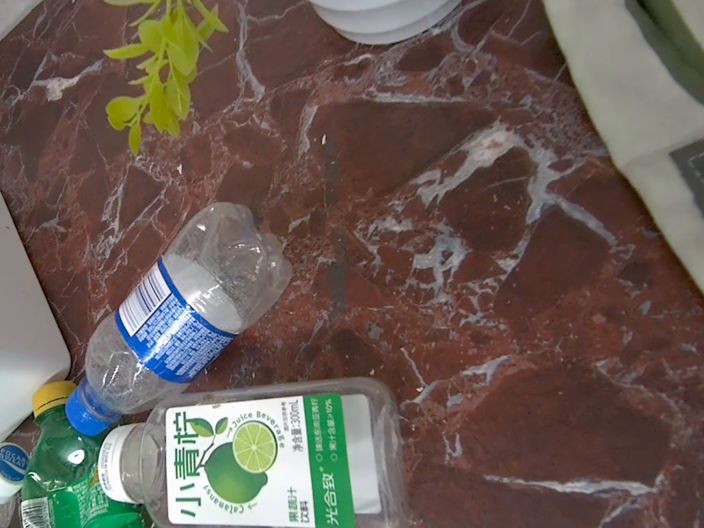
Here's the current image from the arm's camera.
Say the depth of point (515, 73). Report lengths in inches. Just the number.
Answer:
10.2
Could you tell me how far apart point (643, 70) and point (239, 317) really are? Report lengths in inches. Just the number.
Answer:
7.9
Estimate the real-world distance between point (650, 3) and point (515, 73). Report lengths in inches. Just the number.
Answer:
2.0
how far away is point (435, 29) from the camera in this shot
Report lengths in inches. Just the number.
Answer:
10.9
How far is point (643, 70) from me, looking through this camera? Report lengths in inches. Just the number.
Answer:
9.3
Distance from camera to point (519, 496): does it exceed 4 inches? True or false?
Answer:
true
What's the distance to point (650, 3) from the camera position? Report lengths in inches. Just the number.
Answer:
9.5
